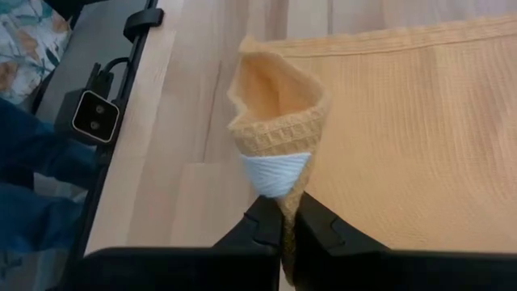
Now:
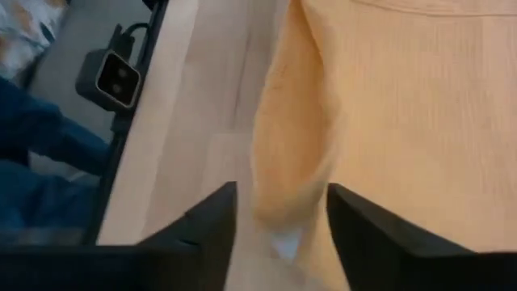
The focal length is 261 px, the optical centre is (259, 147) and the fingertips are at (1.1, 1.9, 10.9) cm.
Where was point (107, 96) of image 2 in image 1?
[85, 134]
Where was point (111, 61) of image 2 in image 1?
[87, 101]
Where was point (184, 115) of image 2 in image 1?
[160, 146]
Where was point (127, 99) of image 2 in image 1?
[106, 134]
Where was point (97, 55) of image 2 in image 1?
[75, 95]
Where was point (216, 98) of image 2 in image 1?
[189, 129]
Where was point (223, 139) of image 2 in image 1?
[195, 170]
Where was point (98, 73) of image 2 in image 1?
[75, 113]
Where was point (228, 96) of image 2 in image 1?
[199, 127]
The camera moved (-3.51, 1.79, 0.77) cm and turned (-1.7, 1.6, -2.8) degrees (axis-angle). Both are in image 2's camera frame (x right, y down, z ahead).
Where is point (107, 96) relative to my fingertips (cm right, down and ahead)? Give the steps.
In image 1: (85, 134)
Lens distortion: small
Without the rotation = (85, 134) rotated by (1.7, -1.6, 2.8) degrees = (75, 117)
Parallax in x = 75 − 107 = -32 px
Pixels from centre = 75 − 259 = -184 px
Depth = (focal length × move right − pixels from centre × move ahead) / parallax = (261 × (-3.51) − (-184) × 0.77) / (-32) = (-916.11 − (-141.68)) / (-32) = -774.43 / (-32) = 24.2 cm
Right of the camera = (x − centre x) × depth / focal length = (107 − 259) × 24.2 / 261 = -14.1 cm
Down from the camera = (y − centre y) × depth / focal length = (96 − 147) × 24.2 / 261 = -4.7 cm
From the fingertips = (right, down, depth) − fingertips = (-14.1, -4.7, 24.2) − (1.1, 1.9, 10.9) = (-15.2, -6.6, 13.3) cm
Between the fingers? no
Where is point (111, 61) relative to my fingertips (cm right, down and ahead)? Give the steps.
In image 1: (87, 101)
Lens distortion: small
Without the rotation = (87, 101) rotated by (1.7, -1.6, 2.8) degrees = (78, 83)
Parallax in x = 78 − 111 = -33 px
Pixels from centre = 78 − 259 = -181 px
Depth = (focal length × move right − pixels from centre × move ahead) / parallax = (261 × (-3.51) − (-181) × 0.77) / (-33) = (-916.11 − (-139.37)) / (-33) = -776.74 / (-33) = 23.5 cm
Right of the camera ≈ -13.5 cm
Down from the camera ≈ -7.8 cm
From the fingertips = (right, down, depth) − fingertips = (-13.5, -7.8, 23.5) − (1.1, 1.9, 10.9) = (-14.6, -9.7, 12.6) cm
Between the fingers? no
